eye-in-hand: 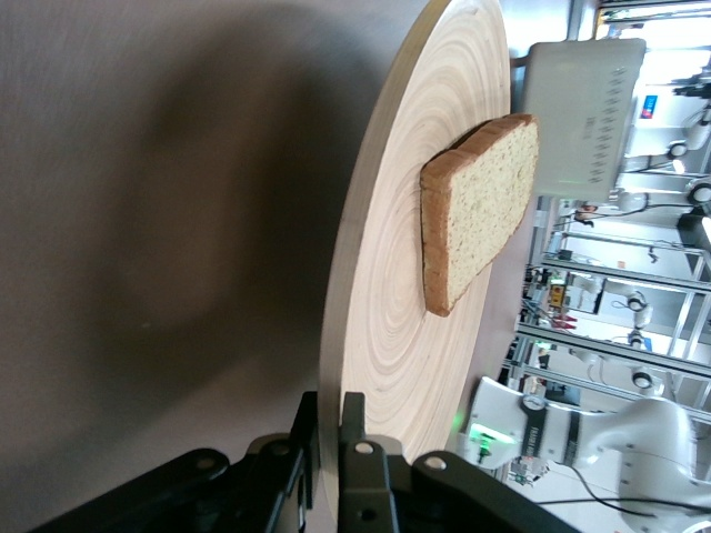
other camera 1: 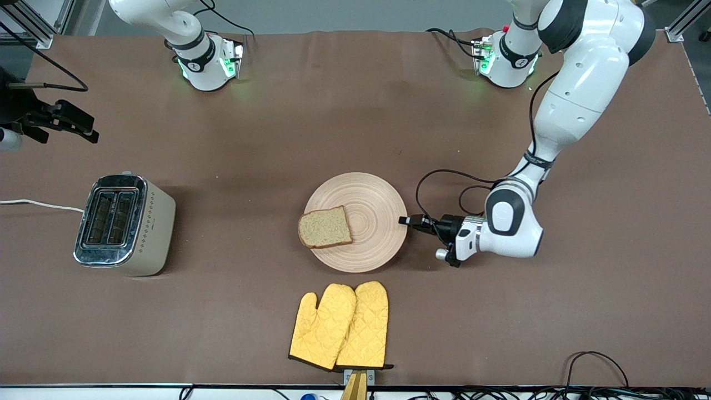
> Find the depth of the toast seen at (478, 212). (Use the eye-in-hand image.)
0.284 meters.
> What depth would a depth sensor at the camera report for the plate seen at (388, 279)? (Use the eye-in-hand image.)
0.233 meters.
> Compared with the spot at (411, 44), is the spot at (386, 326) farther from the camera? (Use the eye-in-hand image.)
Yep.
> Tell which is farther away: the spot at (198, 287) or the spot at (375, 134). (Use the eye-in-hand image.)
The spot at (198, 287).
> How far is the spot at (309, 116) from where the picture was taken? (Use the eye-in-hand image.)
0.218 meters.
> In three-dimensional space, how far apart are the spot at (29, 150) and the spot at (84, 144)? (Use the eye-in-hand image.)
0.015 meters.
